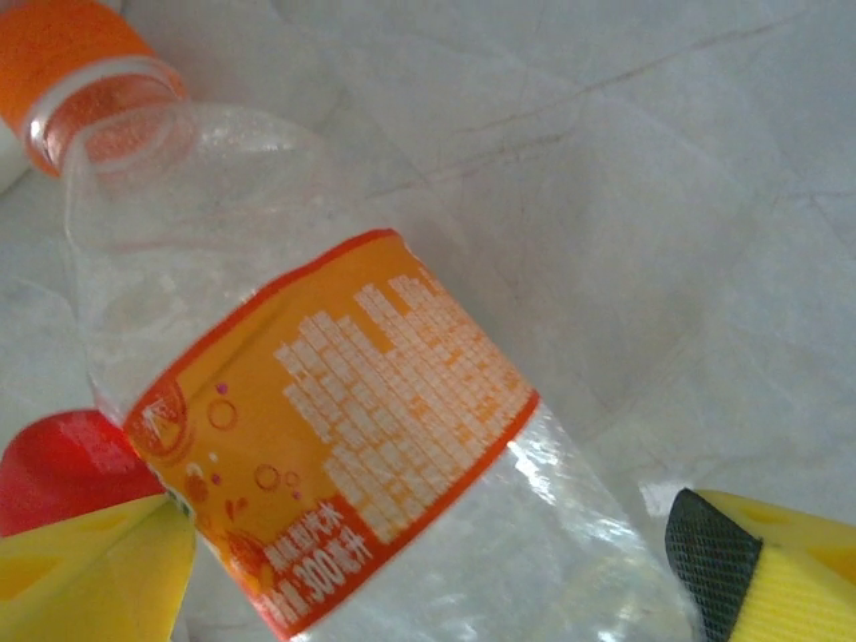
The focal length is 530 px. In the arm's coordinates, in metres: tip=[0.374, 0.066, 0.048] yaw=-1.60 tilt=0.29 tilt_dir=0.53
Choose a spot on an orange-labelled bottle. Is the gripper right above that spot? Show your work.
Orange-labelled bottle: pixel (348, 428)
Spot straight below the gripper: (430, 521)
Error right in the picture ≈ -0.010 m
Error up in the picture ≈ 0.024 m
Picture right, in the arm's axes = (cos(yaw), sin(yaw)) = (cos(-1.60), sin(-1.60)) = (-0.029, -1.000)
Picture up, in the arm's axes = (-sin(yaw), cos(yaw)) = (1.000, -0.029)
Move = error right × picture right + error up × picture up = -0.010 × (-0.029, -1.000) + 0.024 × (1.000, -0.029) = (0.024, 0.009) m
Target = tip + move = (0.374, 0.066) + (0.024, 0.009) = (0.398, 0.075) m
Length of the move = √(0.024² + 0.009²) = 0.026 m
Lined up (within 0.02 m)? 0.026 ≥ 0.02, so no
